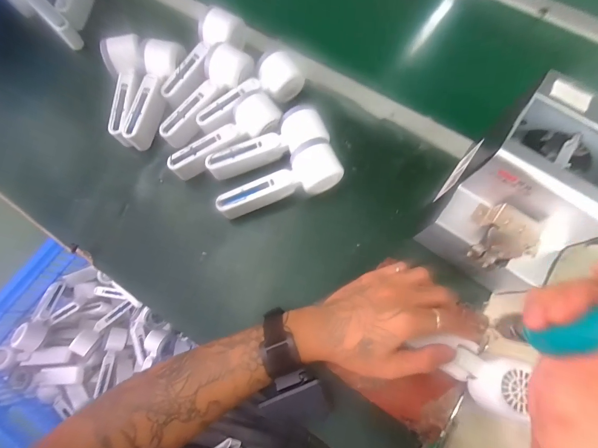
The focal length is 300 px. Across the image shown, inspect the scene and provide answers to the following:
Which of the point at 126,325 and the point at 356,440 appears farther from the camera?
the point at 126,325

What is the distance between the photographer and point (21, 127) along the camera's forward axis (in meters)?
0.500

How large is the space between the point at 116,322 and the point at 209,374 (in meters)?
0.601

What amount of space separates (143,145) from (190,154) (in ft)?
0.279

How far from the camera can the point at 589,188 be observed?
10.36 inches

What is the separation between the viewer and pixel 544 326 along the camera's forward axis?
0.631ft

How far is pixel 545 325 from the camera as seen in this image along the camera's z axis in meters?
0.192

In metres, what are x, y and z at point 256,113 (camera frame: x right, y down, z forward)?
(-0.057, -0.148, 0.401)

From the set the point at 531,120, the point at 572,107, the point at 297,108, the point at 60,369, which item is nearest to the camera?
the point at 572,107

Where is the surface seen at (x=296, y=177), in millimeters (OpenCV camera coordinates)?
(-4, -60, 386)

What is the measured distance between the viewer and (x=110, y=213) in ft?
1.327

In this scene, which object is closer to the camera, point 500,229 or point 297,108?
point 500,229

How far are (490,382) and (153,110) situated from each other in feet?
1.704

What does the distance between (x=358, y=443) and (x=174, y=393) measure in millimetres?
208

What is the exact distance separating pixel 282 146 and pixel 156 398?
31.3 centimetres

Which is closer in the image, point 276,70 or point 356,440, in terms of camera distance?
point 356,440

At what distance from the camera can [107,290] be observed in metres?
0.752

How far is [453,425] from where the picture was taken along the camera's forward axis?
1.067 feet

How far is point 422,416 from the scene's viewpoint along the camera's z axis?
0.304 meters

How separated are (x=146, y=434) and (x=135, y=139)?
344 mm

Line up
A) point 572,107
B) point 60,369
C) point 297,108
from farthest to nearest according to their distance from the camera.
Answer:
point 60,369 → point 297,108 → point 572,107

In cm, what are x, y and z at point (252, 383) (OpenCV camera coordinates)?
(-4.5, 15.4, 28.8)

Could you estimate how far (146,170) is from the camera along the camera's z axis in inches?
16.80
